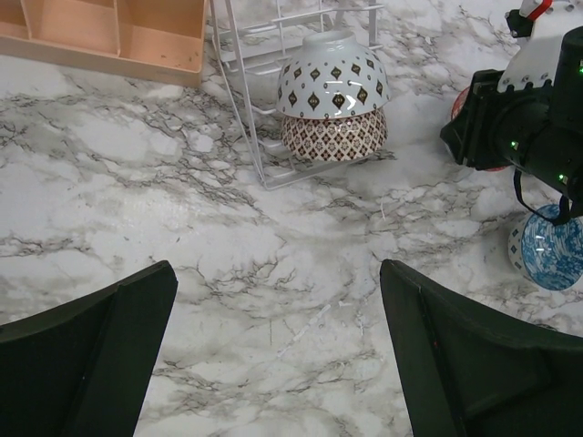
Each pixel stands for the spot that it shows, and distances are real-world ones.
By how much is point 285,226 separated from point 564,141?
0.945ft

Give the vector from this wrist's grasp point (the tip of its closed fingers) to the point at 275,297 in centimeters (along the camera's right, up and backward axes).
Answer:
(-1.7, -7.2, -28.9)

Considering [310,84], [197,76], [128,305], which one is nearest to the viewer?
[128,305]

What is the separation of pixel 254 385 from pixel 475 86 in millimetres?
407

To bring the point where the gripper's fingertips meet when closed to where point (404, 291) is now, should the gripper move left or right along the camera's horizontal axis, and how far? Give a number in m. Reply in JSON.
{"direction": "right", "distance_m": 0.044}

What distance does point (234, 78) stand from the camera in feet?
1.435

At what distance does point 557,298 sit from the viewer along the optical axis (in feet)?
1.818

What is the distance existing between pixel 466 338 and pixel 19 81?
48.1cm

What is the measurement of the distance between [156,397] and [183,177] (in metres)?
0.251

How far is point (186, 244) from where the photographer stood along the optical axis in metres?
0.414

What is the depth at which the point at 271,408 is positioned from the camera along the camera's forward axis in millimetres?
432

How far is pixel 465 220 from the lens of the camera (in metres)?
0.515

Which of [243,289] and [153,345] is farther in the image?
[243,289]

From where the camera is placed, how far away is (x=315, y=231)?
456 millimetres

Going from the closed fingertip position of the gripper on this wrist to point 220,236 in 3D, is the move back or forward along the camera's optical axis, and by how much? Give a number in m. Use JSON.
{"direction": "forward", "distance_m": 0.276}

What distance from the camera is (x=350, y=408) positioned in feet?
1.502

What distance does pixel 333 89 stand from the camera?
1.008ft

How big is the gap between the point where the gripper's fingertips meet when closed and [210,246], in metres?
0.288

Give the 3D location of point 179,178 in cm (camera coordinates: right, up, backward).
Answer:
(-13.4, 5.2, -41.6)

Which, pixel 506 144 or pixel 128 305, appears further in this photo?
pixel 506 144

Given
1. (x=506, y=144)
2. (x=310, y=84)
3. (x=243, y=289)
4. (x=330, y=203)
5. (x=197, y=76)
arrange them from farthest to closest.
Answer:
1. (x=330, y=203)
2. (x=243, y=289)
3. (x=197, y=76)
4. (x=506, y=144)
5. (x=310, y=84)

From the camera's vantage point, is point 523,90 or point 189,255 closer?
point 523,90

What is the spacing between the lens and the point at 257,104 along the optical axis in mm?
444

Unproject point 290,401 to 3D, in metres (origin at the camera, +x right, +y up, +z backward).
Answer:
(-0.006, -0.220, -0.438)

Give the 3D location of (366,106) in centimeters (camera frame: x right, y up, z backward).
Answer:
(6.4, 10.4, -31.7)

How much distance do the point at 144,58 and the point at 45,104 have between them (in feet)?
0.386

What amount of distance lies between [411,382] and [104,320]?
0.304 feet
